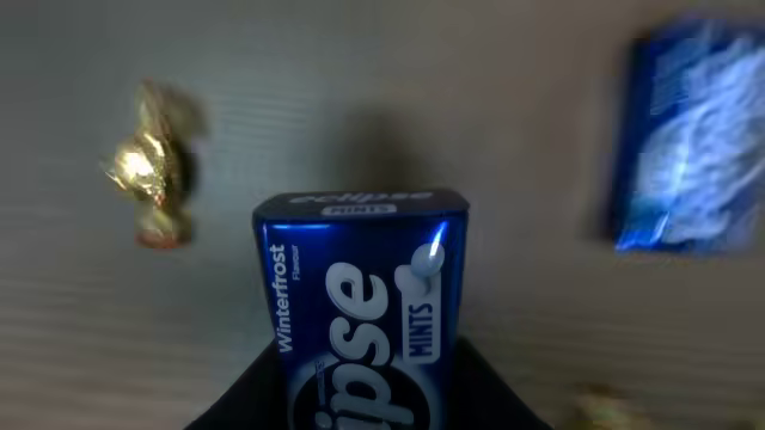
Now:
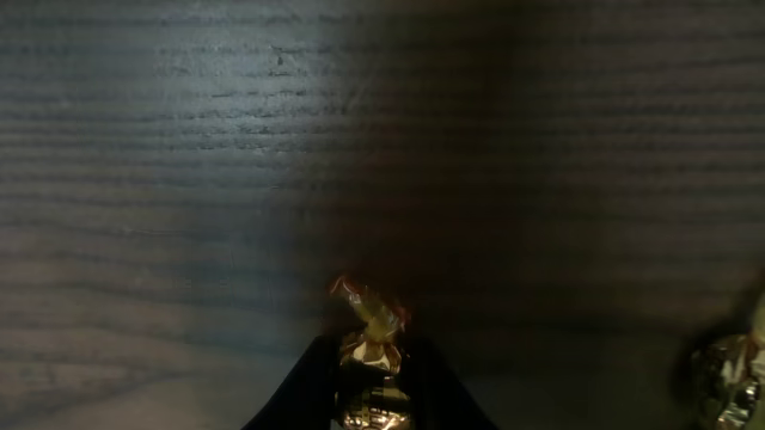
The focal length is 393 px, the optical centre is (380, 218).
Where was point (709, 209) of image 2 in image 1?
out of view
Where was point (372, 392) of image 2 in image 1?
out of view
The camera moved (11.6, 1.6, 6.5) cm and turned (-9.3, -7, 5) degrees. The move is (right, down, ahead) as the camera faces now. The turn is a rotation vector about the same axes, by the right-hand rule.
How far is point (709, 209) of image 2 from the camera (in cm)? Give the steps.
In image 1: out of view, so can't triangulate
Depth by eye ~ 8.3 cm
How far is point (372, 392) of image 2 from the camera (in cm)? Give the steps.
In image 1: out of view, so can't triangulate
Depth by eye ~ 8.6 cm
